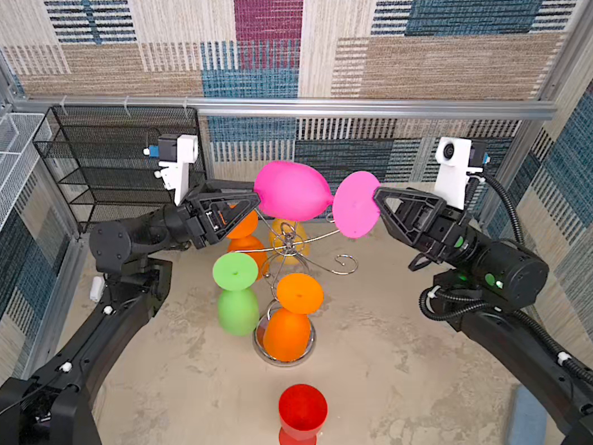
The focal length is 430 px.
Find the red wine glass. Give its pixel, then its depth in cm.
(303, 409), 80.8 cm
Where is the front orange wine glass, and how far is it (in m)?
(287, 336), 0.730 m
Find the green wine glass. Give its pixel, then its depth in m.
(238, 312), 0.775 m
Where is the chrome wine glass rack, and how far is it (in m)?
(286, 362), 0.965 m
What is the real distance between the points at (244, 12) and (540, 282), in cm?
70.8
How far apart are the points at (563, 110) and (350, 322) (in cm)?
66.4
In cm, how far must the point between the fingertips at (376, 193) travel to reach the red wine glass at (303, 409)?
47.6
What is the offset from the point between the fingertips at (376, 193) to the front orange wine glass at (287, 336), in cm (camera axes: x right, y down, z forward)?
-9.1, 20.7, 23.1
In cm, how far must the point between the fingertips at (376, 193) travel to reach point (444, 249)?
10.3
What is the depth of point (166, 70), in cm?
92.1
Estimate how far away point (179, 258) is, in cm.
116.5
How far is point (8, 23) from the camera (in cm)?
83.8
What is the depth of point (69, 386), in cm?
45.6
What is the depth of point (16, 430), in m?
0.444
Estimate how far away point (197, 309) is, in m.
1.053
